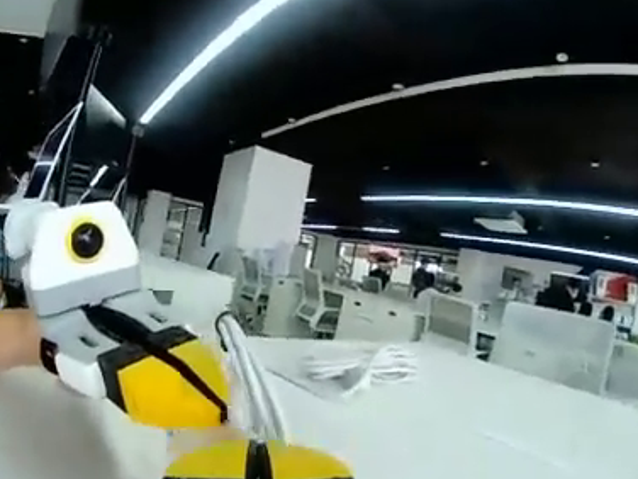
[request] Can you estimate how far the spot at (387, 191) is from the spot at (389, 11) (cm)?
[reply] Around 333.5 cm
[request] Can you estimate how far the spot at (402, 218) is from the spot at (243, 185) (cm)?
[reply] Around 251.5 cm
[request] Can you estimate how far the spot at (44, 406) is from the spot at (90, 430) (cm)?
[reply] Around 5.5 cm
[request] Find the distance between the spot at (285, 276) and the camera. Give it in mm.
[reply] Around 4135 mm
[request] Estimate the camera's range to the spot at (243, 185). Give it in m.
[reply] Around 5.033 m
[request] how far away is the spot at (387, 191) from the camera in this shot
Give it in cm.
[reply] Around 545.2 cm
